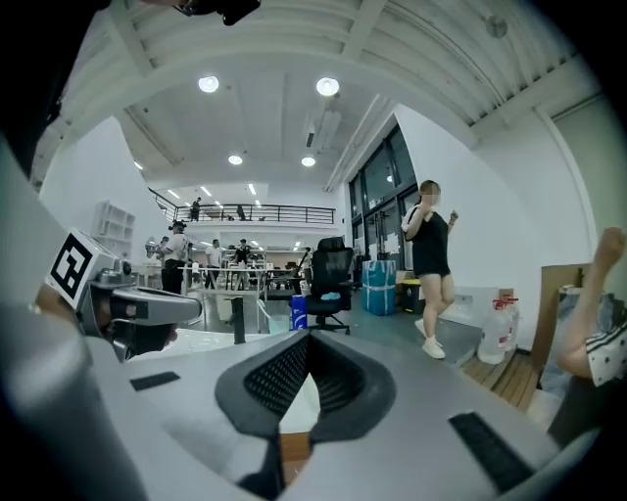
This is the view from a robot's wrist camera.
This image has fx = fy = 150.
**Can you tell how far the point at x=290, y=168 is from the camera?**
approx. 18.8 feet

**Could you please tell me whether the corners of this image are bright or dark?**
The corners of the image are dark, as in a typical fisheye view.

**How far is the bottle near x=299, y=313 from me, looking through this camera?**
approx. 1.7 feet

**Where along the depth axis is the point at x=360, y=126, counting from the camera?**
approx. 10.6 feet

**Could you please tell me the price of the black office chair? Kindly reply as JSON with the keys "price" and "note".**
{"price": null, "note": "The price of the chair cannot be determined from the photo."}

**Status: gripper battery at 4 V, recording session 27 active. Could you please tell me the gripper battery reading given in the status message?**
It is 4 V.

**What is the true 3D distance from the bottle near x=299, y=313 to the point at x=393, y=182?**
approx. 13.3 feet

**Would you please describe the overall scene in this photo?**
The photo shows a large indoor workspace with white walls, a high ceiling and a railed upper level at the back. A person in dark clothes and white shoes is on the right, while several other people are in the background near tables and equipment. Dark gripper fingers are in the foreground, and a black office chair stands near the middle of the room.

